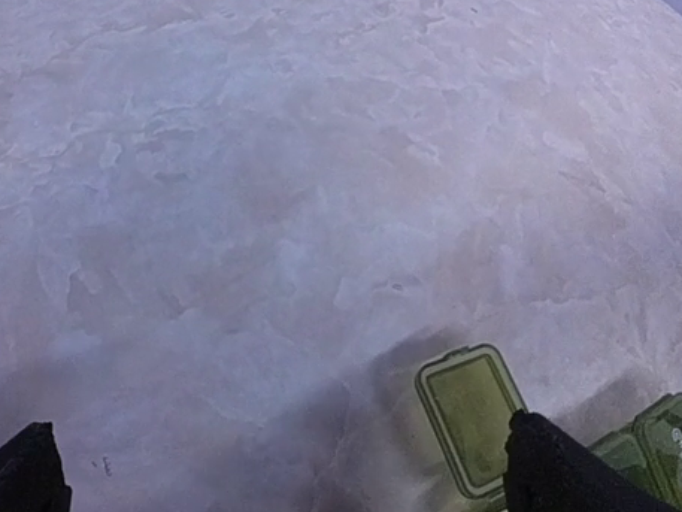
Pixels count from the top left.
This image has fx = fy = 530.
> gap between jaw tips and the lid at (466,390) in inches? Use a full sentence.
The separation between the fingertips and the lid at (466,390) measures 2.5 inches.
